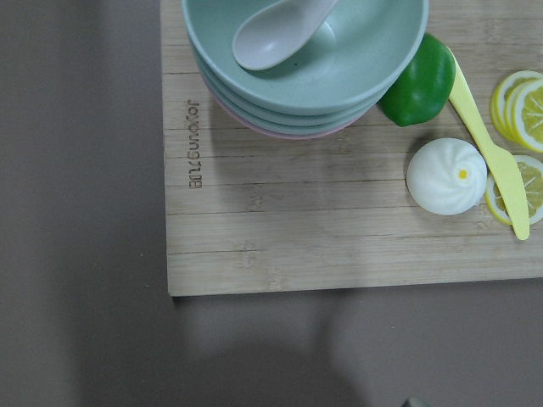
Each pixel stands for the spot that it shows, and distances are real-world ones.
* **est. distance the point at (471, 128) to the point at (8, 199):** 38cm
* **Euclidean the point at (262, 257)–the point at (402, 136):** 15cm
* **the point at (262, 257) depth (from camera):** 31cm
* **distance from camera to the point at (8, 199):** 31cm
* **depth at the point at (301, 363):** 32cm
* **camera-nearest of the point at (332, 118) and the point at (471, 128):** the point at (332, 118)
